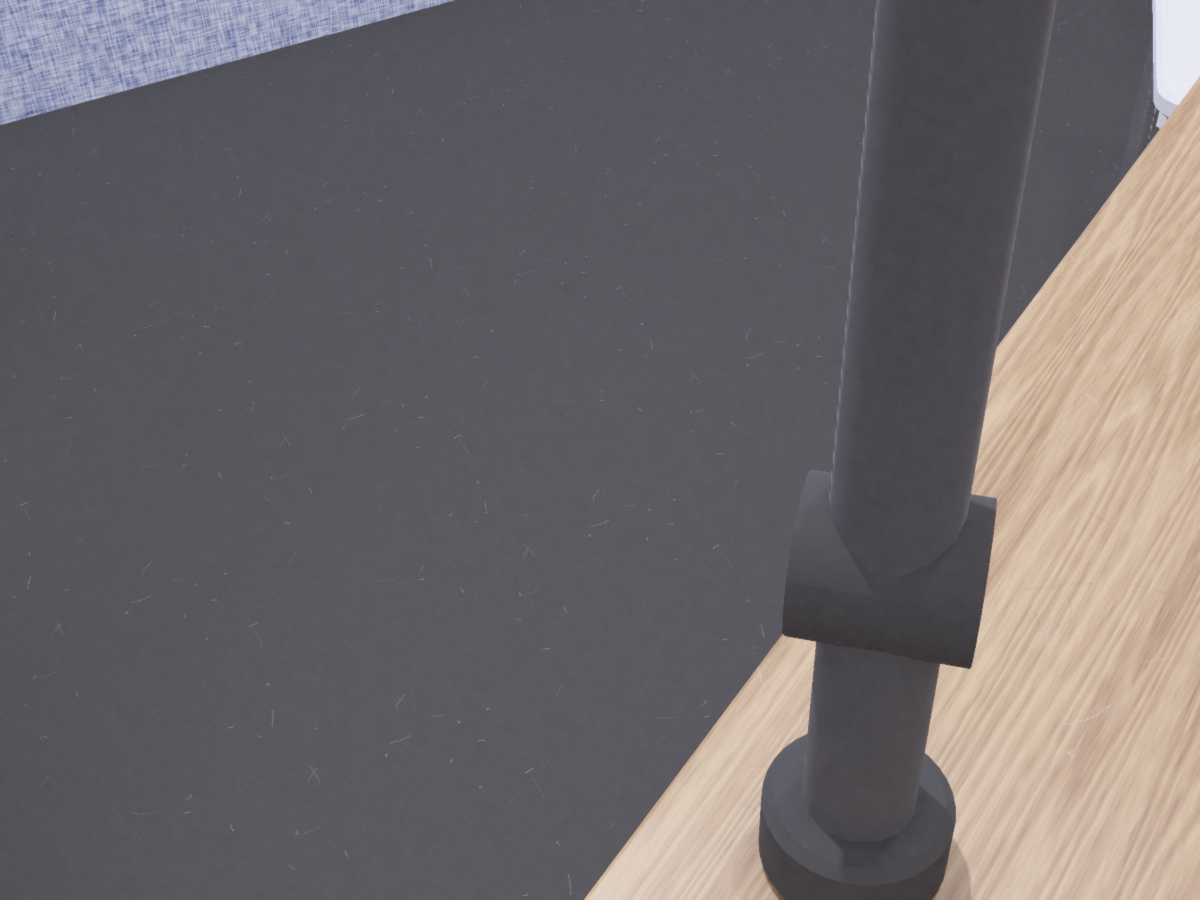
**Question:** Can you tell how far the spot at pixel (138,452) is from the camera?
A. 3.7 m
B. 2.0 m
C. 6.5 m
**Answer:** B.

**Question:** Which object lies further away from the lens, the spot at pixel (849,892) or the spot at pixel (74,175)?
A. the spot at pixel (849,892)
B. the spot at pixel (74,175)
**Answer:** B.

**Question:** How far into the scene is the spot at pixel (243,304), counting from the camera?
A. 2.3 m
B. 1.1 m
**Answer:** A.

**Question:** Depth estimate for the spot at pixel (925,58), please.
A. 0.2 m
B. 0.3 m
**Answer:** B.

**Question:** Which is the closer of the two, the spot at pixel (301,552) or the spot at pixel (474,41)?
A. the spot at pixel (301,552)
B. the spot at pixel (474,41)
**Answer:** A.

**Question:** How far do you reckon the spot at pixel (474,41) is from the spot at pixel (74,175)?
A. 0.8 m
B. 0.4 m
**Answer:** A.

